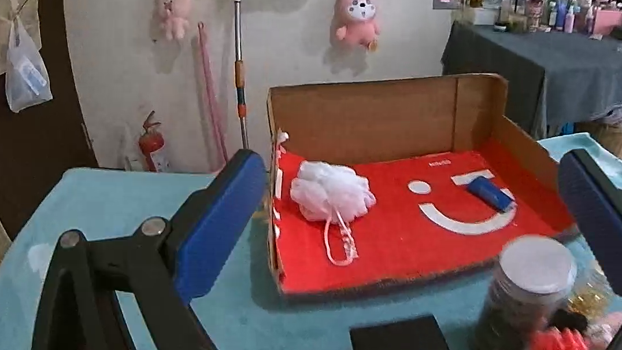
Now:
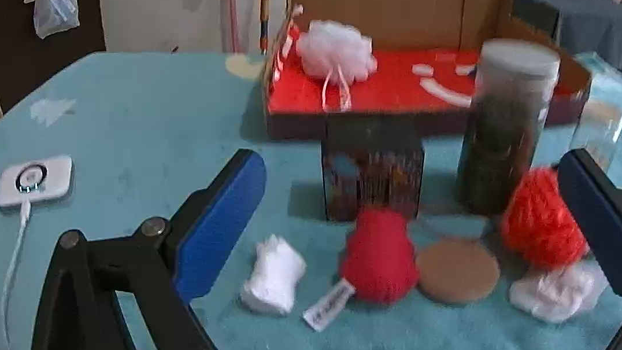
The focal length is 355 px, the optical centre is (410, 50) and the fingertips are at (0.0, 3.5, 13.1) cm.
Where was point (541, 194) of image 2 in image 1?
out of view
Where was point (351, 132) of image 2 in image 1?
[379, 342]
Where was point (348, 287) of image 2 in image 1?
out of view
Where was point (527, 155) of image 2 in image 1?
[538, 330]
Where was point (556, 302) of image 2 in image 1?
out of view
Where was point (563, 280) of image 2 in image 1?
out of view
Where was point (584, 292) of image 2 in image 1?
out of view
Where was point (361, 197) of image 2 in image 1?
out of view
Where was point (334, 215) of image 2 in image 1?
out of view
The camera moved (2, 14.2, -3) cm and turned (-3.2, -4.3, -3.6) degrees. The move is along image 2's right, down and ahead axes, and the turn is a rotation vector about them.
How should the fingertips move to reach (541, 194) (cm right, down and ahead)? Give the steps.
Match in image 1: out of view, so can't triangulate
Depth ≈ 21.1 cm
Right of the camera ≈ 8.7 cm
Down from the camera ≈ 9.6 cm
Offset = (right, down, depth) - fingertips = (8.7, 9.6, 21.1) - (0.0, 3.5, 13.1) = (8.7, 6.1, 8.0) cm
Between the fingers? no
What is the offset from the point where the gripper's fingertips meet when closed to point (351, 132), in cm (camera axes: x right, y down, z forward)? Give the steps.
Match in image 1: (379, 342)
Lens distortion: too large to triangulate
Depth ≈ 23.5 cm
Right of the camera ≈ -4.0 cm
Down from the camera ≈ 5.6 cm
Offset = (right, down, depth) - fingertips = (-4.0, 5.6, 23.5) - (0.0, 3.5, 13.1) = (-4.0, 2.1, 10.4) cm
Between the fingers? no
